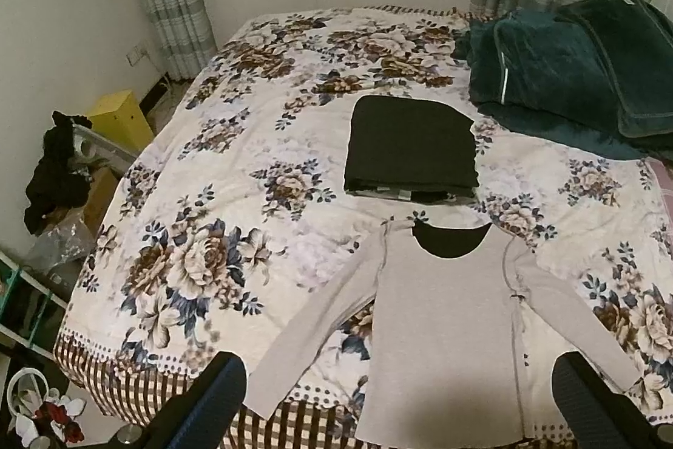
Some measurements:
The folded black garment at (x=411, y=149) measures 29.5 centimetres across.
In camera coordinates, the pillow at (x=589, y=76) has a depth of 92.8 centimetres.
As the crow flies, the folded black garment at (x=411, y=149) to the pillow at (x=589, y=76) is 62.9 centimetres.
